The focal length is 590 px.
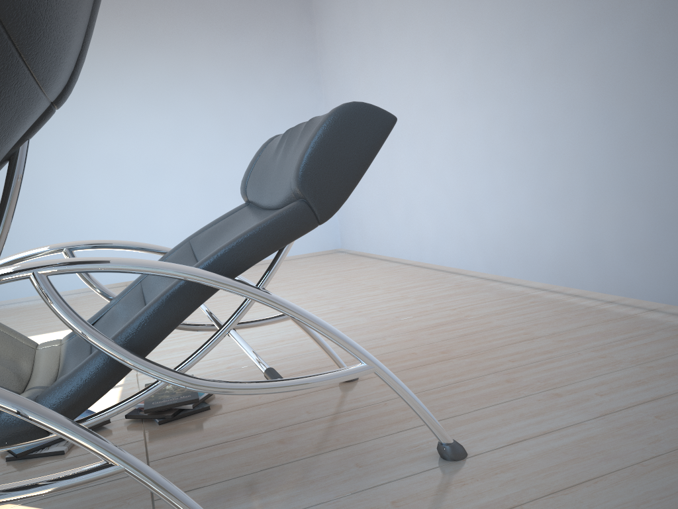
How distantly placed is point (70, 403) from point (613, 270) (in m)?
2.61

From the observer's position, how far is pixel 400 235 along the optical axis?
5.16 m

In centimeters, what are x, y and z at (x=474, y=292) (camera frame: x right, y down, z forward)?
(84, 24, 363)

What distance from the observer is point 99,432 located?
2039mm

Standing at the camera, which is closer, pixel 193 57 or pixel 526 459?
pixel 526 459

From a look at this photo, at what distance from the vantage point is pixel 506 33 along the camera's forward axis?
346 cm

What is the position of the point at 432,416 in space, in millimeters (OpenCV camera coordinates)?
(245, 424, 1537)

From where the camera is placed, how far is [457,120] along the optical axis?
4.06 metres

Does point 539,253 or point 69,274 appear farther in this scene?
point 69,274

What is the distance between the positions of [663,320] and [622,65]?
46.6 inches

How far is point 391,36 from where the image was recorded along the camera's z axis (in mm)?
4774

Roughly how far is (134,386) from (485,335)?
1.57 meters

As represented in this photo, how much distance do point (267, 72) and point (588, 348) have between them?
4.82 meters

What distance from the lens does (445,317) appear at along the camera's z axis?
10.1ft

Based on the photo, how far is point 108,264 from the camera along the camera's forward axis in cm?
123

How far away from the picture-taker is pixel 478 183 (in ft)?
12.9

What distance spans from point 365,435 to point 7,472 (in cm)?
110

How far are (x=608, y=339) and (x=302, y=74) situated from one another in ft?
15.7

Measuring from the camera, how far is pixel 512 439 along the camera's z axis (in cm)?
163

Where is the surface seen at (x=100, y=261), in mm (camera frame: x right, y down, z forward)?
(-497, 14, 1224)

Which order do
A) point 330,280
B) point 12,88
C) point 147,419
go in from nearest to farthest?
point 12,88 < point 147,419 < point 330,280

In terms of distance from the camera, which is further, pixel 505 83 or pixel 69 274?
pixel 69 274

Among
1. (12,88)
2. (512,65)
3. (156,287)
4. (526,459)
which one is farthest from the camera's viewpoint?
(512,65)
